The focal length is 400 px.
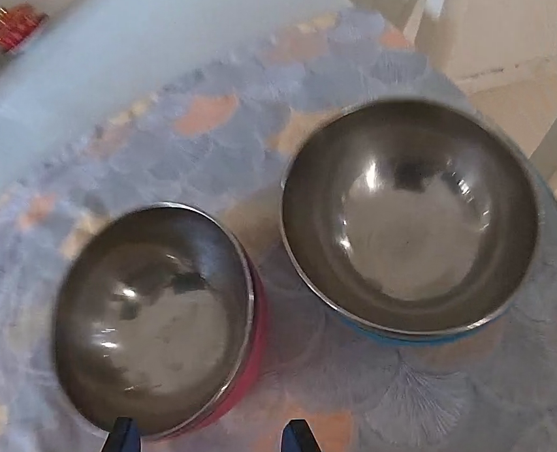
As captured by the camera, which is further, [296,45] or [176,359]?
[296,45]

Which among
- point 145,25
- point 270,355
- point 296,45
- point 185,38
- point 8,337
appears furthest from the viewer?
point 145,25

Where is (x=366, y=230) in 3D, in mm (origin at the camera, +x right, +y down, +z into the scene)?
(44, 1, 202)

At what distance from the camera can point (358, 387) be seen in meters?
0.193

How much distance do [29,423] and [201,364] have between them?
0.168m

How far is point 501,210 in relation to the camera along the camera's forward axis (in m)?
0.166

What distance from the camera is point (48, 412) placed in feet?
0.764

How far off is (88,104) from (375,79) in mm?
308

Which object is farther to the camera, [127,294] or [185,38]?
[185,38]

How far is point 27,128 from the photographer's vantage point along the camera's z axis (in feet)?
1.451

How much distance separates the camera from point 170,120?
1.121ft

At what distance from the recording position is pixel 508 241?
0.158 metres

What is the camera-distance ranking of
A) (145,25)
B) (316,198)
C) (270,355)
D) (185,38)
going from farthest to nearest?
(145,25) → (185,38) → (270,355) → (316,198)

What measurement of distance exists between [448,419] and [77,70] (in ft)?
1.816

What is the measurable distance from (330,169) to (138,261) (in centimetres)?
11.2

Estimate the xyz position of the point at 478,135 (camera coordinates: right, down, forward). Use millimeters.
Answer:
(97, -48, 175)

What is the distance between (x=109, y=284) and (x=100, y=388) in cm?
5.8

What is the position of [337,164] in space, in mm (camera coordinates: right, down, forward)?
(30, -31, 198)

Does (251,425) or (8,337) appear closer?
(251,425)

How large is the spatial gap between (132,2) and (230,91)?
0.350 metres

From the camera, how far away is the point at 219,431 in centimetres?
19.9

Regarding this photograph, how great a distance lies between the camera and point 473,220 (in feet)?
0.586

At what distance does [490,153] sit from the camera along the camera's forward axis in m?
0.171
